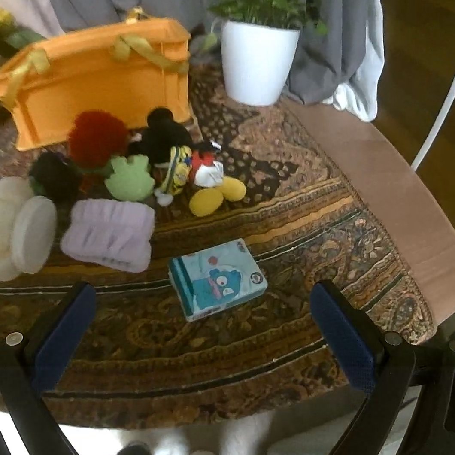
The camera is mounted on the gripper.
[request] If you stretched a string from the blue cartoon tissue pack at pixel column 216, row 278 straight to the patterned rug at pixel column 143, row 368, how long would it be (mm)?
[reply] 100 mm
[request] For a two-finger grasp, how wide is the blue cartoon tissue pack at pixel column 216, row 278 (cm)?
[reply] 7 cm
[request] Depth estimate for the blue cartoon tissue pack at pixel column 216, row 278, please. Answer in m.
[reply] 0.21 m
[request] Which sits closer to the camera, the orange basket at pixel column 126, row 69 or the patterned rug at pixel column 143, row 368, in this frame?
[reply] the patterned rug
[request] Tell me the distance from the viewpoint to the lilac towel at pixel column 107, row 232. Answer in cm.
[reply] 22 cm
